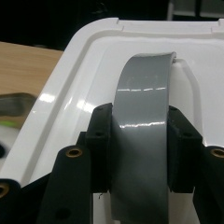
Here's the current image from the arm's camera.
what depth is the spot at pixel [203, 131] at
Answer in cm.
14.0 centimetres

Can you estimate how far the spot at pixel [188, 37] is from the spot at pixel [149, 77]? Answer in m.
0.116 metres

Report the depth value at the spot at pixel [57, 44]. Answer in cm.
160.4 centimetres

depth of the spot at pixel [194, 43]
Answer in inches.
8.1 inches

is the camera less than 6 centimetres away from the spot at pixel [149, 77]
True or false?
false

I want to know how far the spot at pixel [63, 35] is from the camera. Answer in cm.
155.1 centimetres

